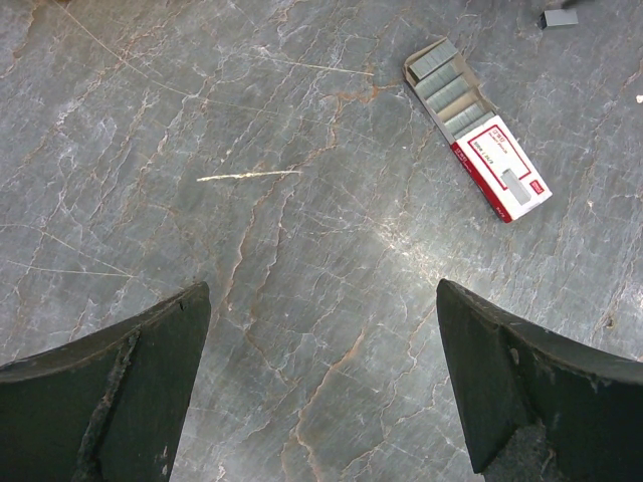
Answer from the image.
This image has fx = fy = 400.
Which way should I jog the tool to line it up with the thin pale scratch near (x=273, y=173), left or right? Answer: Left
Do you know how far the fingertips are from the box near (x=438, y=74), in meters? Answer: 0.214 m
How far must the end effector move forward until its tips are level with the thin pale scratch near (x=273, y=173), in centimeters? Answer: 12.7 cm
